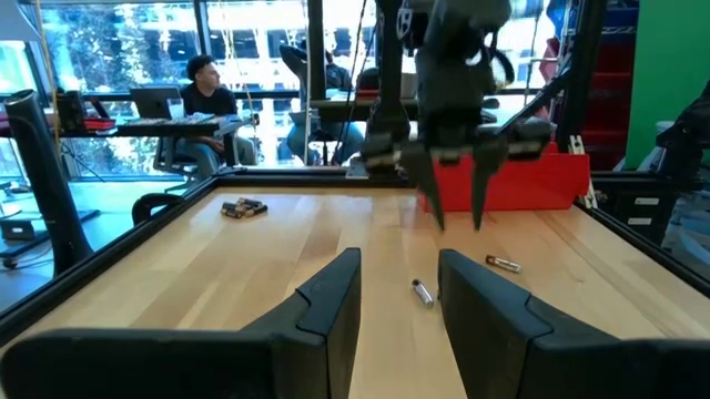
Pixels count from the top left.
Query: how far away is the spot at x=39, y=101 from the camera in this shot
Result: 156.8 cm or so.
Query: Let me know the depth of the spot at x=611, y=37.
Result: 198.0 cm from the camera.
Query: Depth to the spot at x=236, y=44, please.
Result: I'd estimate 318.7 cm.
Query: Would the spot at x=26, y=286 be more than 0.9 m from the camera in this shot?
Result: Yes
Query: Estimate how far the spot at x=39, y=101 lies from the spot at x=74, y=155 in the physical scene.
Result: Estimated: 219.8 cm.
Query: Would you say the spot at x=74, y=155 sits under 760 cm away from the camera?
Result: Yes
